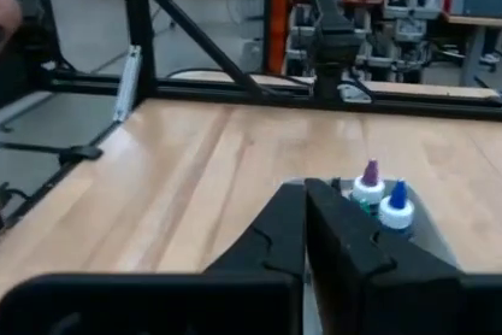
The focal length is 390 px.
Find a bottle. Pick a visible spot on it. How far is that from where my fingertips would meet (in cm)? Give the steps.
Where the fingertips would meet: at (303, 192), depth ≈ 10.9 cm
Bottle: at (396, 207), depth ≈ 32.6 cm
Forward = object depth − fingertip depth = 32.6 − 10.9 = 21.7 cm
Right of the fingertips ≈ 10.0 cm
Down from the fingertips ≈ 5.0 cm
Distance = √(forward² + right² + down²) = √(21.7² + 10.0² + 5.0²) = 24.4 cm
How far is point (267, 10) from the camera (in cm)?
249.3
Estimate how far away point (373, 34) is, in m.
2.234
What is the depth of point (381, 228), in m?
0.072
